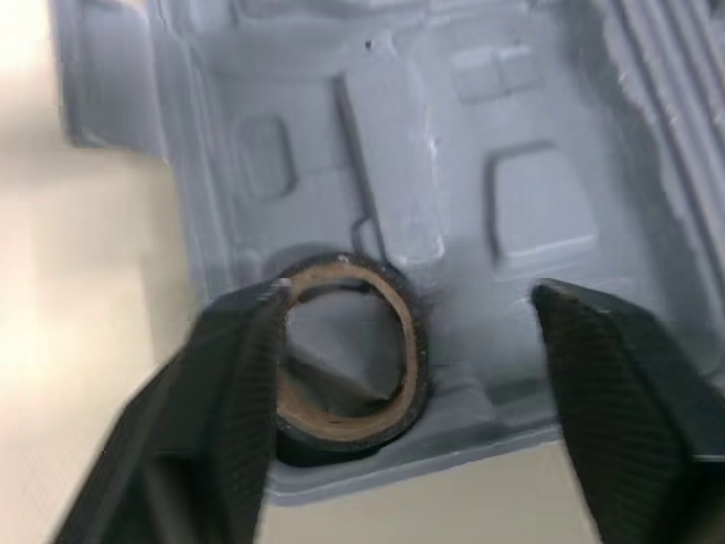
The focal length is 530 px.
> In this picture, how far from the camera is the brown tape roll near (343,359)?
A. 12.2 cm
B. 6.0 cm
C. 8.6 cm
A. 12.2 cm
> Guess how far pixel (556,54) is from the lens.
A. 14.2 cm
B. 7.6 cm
A. 14.2 cm
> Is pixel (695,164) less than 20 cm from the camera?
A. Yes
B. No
A. Yes
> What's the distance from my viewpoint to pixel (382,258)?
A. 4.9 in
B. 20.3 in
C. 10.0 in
A. 4.9 in
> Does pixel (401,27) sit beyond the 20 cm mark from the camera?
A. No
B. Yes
A. No
